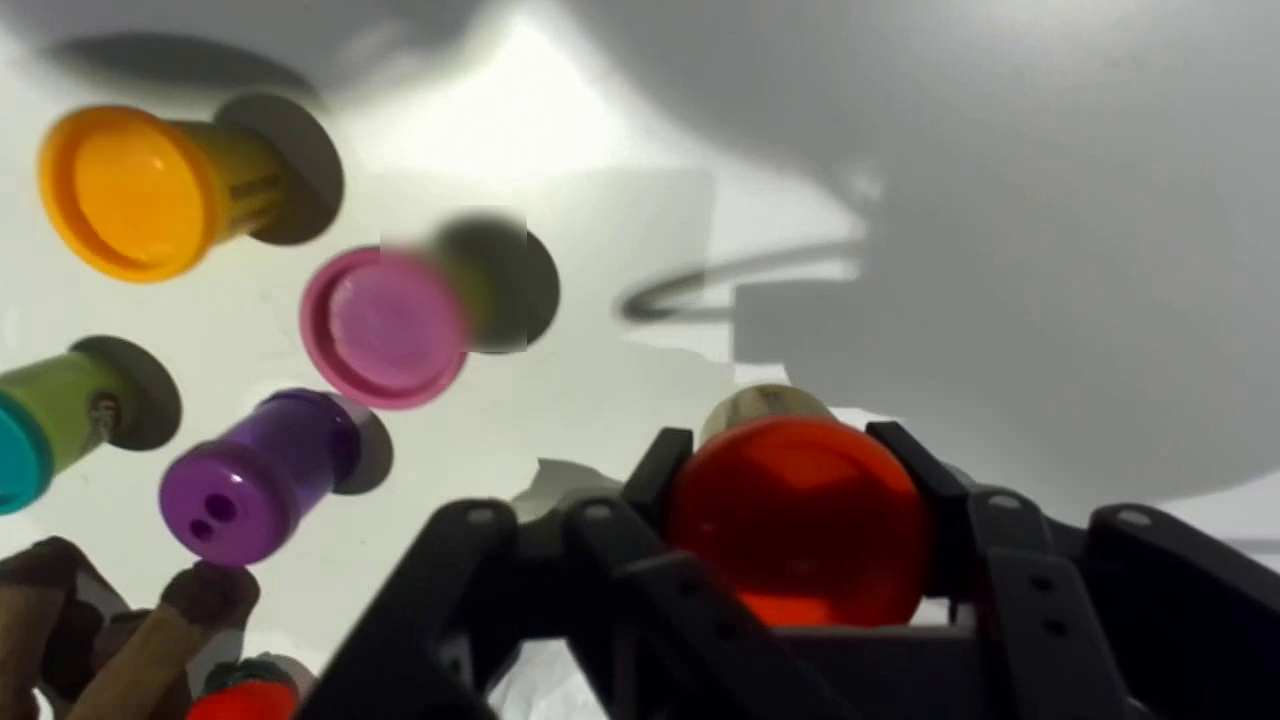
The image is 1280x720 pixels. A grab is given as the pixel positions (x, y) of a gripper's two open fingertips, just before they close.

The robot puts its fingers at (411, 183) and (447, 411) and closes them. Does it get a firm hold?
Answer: Yes

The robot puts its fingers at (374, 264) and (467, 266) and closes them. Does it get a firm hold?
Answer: No

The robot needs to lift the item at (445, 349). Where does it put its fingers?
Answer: [[347, 212], [489, 389]]

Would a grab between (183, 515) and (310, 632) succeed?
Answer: No

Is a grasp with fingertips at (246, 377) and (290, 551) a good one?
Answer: Yes

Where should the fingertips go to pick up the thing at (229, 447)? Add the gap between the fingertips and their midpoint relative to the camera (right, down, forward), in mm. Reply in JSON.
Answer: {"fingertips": [[200, 401], [335, 533]], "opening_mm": 68, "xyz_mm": [-138, 39, 270]}

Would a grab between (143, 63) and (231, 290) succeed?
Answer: Yes

